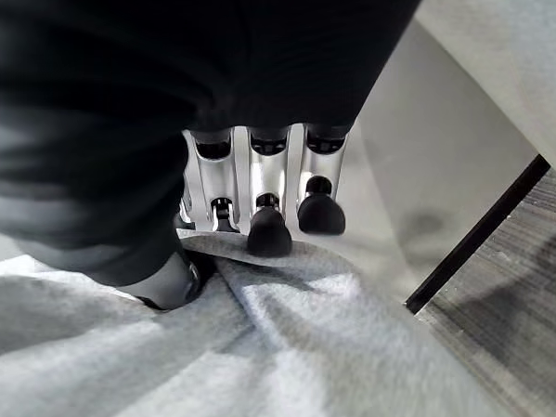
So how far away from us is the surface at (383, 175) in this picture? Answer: 63.3 centimetres.
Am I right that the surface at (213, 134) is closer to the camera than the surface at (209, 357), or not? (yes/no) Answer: No.
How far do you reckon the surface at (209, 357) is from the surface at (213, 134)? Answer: 7.6 centimetres.
